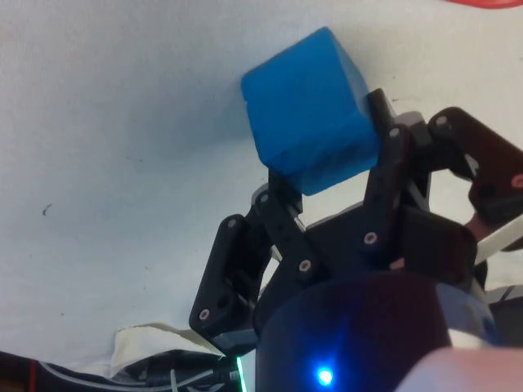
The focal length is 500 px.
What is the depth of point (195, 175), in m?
0.314
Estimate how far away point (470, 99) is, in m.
0.289
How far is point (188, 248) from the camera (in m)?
0.410
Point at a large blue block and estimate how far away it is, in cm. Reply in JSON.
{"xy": [315, 114], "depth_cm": 20.5}
